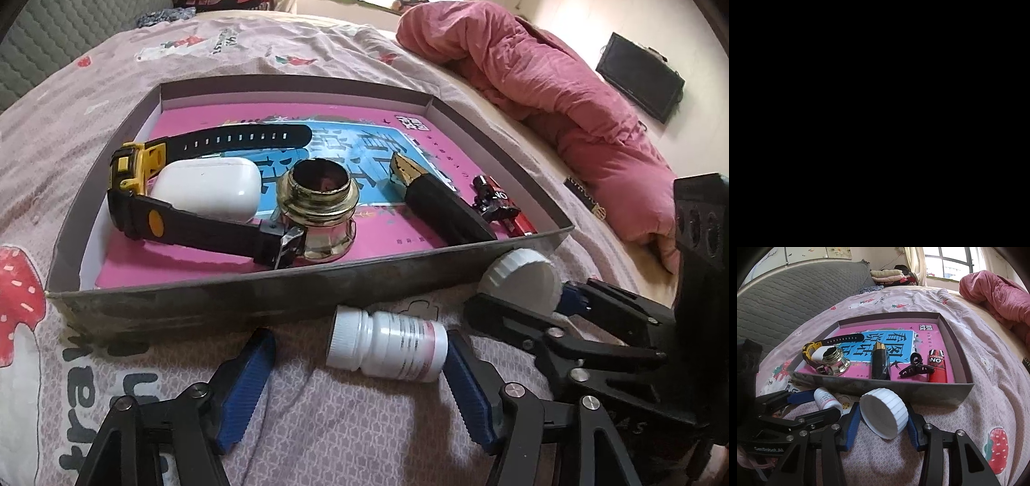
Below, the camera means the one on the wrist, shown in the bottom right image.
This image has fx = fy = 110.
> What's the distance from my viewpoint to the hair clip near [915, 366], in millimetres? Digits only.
128
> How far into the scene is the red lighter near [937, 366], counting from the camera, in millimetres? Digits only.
128
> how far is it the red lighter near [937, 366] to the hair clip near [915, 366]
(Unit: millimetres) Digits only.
30
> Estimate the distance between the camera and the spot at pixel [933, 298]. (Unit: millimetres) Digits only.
457
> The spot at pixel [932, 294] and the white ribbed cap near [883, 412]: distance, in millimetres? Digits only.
766
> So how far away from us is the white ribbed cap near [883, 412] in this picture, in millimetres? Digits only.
92
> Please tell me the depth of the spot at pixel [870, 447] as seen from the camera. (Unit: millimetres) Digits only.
98
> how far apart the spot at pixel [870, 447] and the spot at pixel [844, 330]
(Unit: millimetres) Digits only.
312
